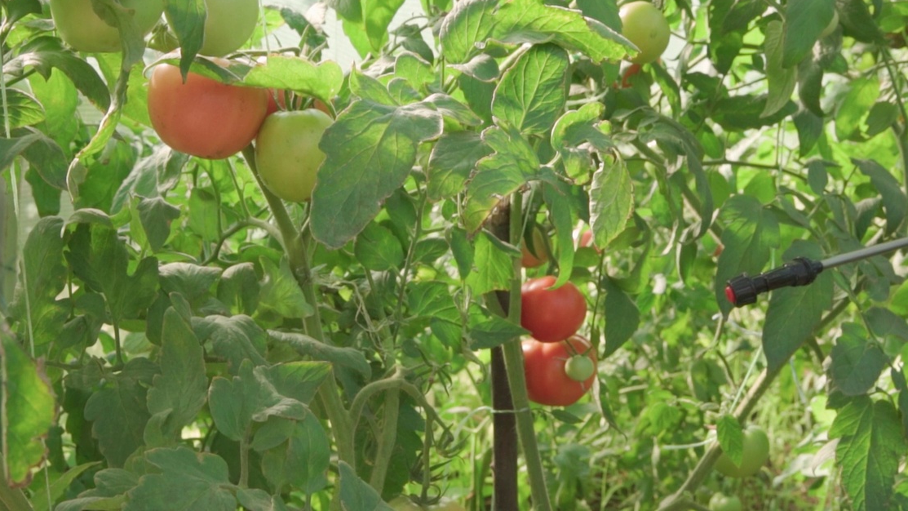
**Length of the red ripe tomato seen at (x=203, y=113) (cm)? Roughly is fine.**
The overall length of the red ripe tomato seen at (x=203, y=113) works out to 8 cm.

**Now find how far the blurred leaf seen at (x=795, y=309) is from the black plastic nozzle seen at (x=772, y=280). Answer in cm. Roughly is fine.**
A straight line from the black plastic nozzle seen at (x=772, y=280) to the blurred leaf seen at (x=795, y=309) would be 14 cm long.

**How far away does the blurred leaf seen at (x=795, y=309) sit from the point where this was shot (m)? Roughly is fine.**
Along the camera's viewing axis, the blurred leaf seen at (x=795, y=309) is 1.32 m out.

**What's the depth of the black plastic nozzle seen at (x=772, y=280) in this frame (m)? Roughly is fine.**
The black plastic nozzle seen at (x=772, y=280) is at a depth of 1.19 m.

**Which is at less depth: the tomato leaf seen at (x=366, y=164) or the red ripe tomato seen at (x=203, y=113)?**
Looking at the tomato leaf seen at (x=366, y=164) and the red ripe tomato seen at (x=203, y=113), the camera sits closer to the tomato leaf.

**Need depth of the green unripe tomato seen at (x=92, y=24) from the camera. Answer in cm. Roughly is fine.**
From the lens, the green unripe tomato seen at (x=92, y=24) is about 95 cm away.

